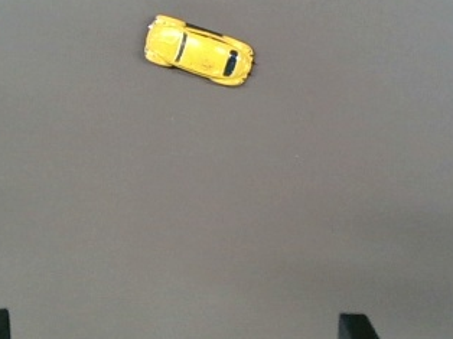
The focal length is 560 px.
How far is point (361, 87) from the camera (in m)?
0.57
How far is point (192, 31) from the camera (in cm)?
54.5
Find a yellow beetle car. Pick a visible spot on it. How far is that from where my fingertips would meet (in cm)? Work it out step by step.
Where the fingertips would meet: at (178, 325), depth ≈ 16.4 cm
Yellow beetle car: at (185, 46), depth ≈ 53.8 cm
Ahead = object depth - fingertip depth = 53.8 - 16.4 = 37.4 cm
Right of the fingertips ≈ -1.8 cm
Down from the fingertips ≈ -13.2 cm
Straight-line distance = √(ahead² + right² + down²) = √(37.4² + (-1.8)² + (-13.2)²) = 39.7 cm
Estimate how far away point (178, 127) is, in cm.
58.3
